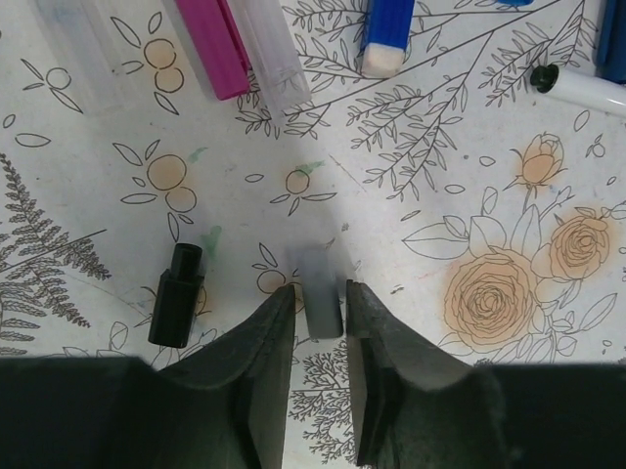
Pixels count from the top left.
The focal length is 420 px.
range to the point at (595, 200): 15.8 centimetres
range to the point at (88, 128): 13.5 centimetres
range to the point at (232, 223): 14.5 centimetres
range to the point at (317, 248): 15.0 centimetres
